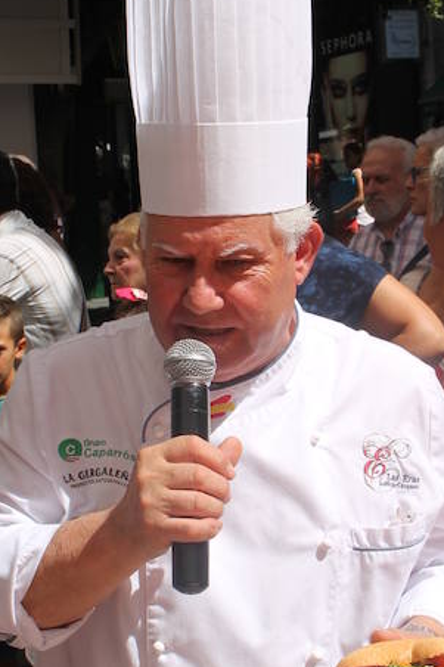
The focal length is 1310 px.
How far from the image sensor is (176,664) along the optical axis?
5.87ft

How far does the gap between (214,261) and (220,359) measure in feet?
0.45

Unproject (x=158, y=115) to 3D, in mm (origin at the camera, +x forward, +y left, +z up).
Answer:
(1944, 94, 323)

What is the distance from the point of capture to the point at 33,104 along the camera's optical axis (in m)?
11.2

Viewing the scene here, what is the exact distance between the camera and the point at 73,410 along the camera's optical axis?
6.22 ft

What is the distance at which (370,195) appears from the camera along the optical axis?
5662 millimetres

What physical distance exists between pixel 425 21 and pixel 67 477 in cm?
2499

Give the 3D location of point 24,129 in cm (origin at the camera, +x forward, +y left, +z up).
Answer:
(1115, 169, 175)

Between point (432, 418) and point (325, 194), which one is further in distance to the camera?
point (325, 194)

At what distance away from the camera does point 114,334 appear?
197 cm

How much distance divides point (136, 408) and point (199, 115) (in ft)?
1.42

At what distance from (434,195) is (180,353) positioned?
6.34 feet

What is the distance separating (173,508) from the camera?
1543 millimetres

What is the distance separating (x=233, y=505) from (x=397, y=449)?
0.25 meters

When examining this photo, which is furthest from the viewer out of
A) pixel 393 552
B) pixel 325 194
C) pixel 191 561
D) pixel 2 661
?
pixel 325 194

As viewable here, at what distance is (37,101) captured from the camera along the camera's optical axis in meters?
11.8

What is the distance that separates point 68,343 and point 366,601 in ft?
1.89

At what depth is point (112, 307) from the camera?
5376 mm

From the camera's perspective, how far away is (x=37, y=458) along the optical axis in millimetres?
1884

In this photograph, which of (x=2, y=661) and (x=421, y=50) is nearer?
(x=2, y=661)

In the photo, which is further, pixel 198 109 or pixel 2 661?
pixel 2 661

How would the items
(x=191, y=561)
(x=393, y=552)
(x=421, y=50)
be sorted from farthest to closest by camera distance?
(x=421, y=50), (x=393, y=552), (x=191, y=561)

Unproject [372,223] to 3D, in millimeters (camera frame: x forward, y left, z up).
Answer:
(6037, -688, 504)
